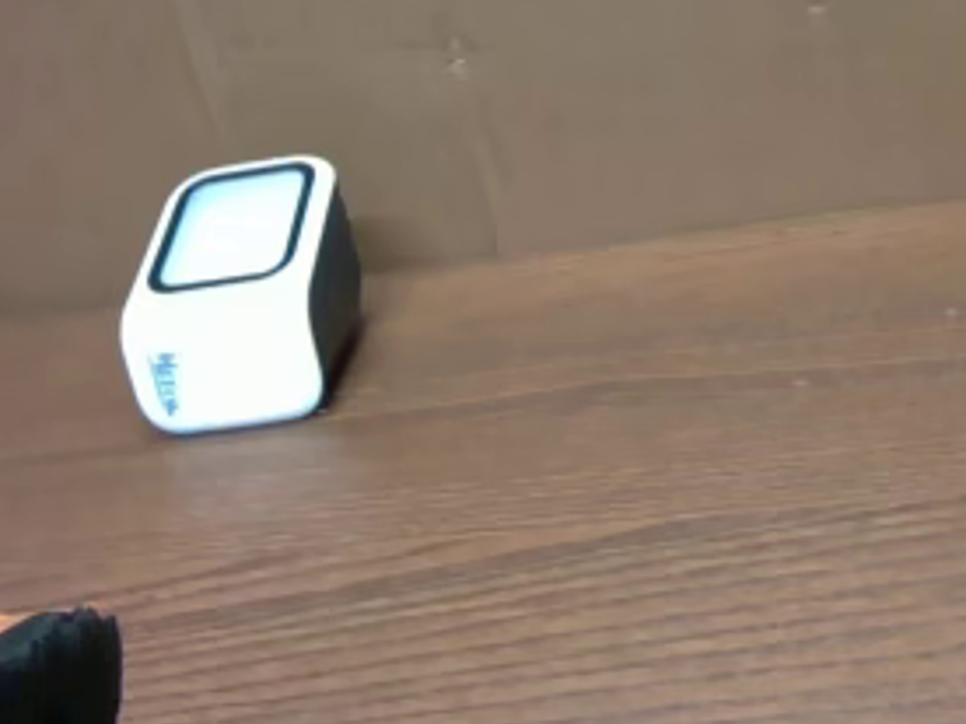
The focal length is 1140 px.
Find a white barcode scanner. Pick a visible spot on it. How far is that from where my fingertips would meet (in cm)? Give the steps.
Where the fingertips would meet: pixel (652, 678), depth ≈ 9.5 cm
White barcode scanner: pixel (239, 316), depth ≈ 50.4 cm
Forward = object depth − fingertip depth = 50.4 − 9.5 = 40.9 cm
Right of the fingertips ≈ -18.4 cm
Down from the fingertips ≈ -1.0 cm
Straight-line distance = √(forward² + right² + down²) = √(40.9² + (-18.4)² + (-1.0)²) = 44.9 cm
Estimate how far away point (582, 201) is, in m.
0.646
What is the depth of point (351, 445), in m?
0.496
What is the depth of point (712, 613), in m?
0.366
